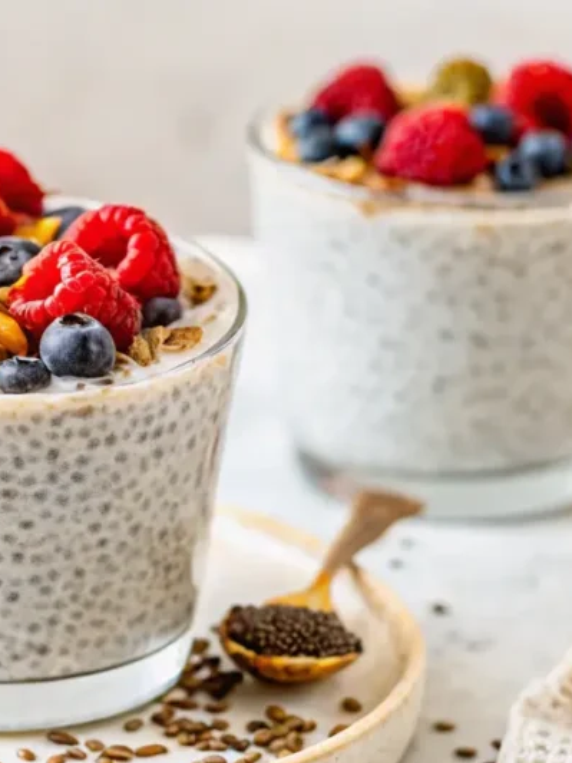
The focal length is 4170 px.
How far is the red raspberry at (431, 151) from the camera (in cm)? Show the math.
Endpoints: (374, 157), (487, 157)
Physical size ~ 2.3 cm
Apparent size = 487 - 374 = 113 px
Depth = focal length * physical size / apparent size = 4170 * 2.3 / 113 = 84.9 cm
